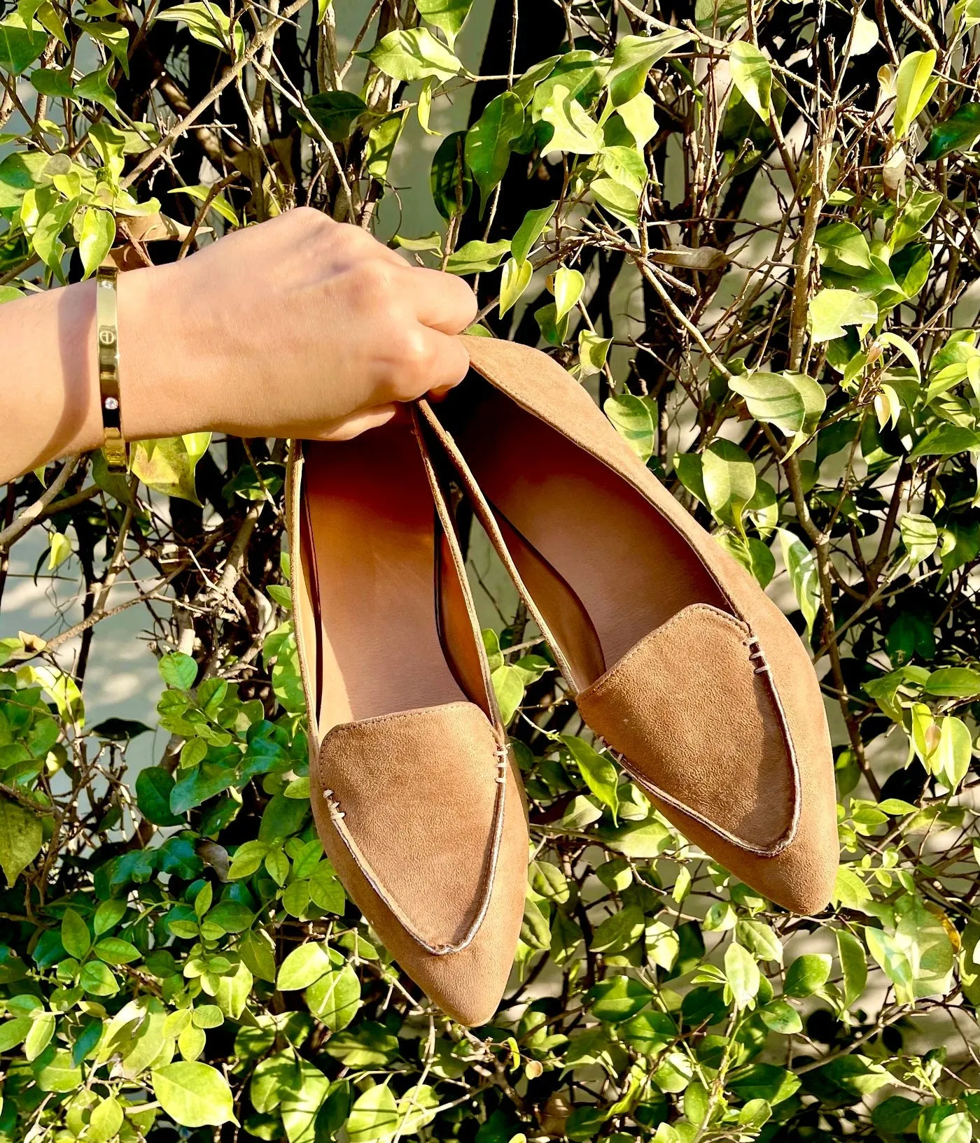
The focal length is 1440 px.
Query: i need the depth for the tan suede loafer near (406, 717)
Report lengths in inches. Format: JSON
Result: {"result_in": 19.2}
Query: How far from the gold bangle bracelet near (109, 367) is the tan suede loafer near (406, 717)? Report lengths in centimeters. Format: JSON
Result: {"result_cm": 15.3}
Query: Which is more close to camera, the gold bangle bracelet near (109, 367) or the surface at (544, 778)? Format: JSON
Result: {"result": "gold bangle bracelet near (109, 367)"}
